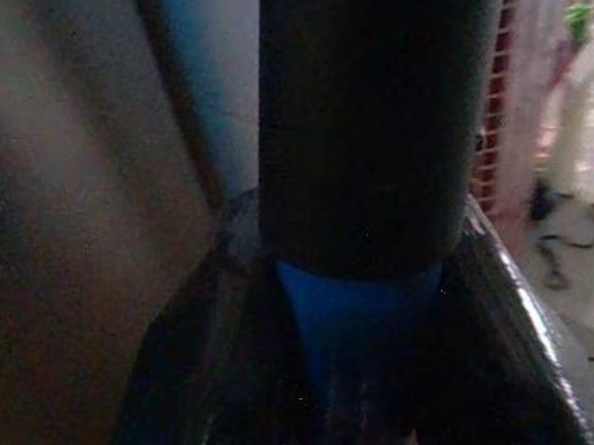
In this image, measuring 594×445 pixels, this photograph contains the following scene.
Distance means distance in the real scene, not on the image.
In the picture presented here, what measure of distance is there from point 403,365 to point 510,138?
50.2 centimetres

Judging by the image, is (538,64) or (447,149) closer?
(447,149)

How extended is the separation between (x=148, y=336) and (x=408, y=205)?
1.49 inches

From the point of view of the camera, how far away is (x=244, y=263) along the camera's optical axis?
0.218 feet

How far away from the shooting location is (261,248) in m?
0.07

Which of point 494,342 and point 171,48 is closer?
point 494,342

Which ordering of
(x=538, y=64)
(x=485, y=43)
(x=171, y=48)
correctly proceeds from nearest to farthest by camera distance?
1. (x=485, y=43)
2. (x=538, y=64)
3. (x=171, y=48)

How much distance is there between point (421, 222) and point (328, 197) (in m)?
0.01

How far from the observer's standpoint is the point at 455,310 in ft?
0.22

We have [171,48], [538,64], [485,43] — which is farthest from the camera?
[171,48]

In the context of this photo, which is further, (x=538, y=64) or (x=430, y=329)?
(x=538, y=64)

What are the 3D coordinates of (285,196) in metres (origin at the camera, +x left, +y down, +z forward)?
(0.001, -0.003, 0.062)

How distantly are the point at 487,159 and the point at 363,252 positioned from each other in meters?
0.48

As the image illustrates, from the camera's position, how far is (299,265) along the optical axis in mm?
66

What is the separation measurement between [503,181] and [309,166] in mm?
536

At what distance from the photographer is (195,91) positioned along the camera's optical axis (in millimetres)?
706

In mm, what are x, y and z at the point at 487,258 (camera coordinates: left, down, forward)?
(-24, 4, 72)

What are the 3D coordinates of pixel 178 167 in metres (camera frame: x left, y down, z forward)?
(0.142, -0.066, 0.667)

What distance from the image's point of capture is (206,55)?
0.68 m

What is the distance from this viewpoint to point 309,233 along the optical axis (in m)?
0.06

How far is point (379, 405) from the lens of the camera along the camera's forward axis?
0.238 ft

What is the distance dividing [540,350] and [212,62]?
66.9 centimetres

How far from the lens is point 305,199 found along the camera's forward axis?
62 mm
